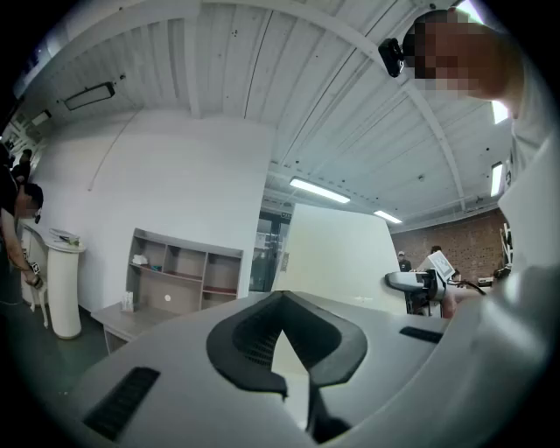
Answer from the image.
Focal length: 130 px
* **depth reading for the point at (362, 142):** 154 cm
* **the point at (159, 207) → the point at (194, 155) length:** 62 cm
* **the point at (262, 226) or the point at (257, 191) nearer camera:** the point at (257, 191)
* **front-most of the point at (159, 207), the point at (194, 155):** the point at (159, 207)
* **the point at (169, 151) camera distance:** 103 cm
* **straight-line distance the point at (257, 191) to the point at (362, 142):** 165 cm
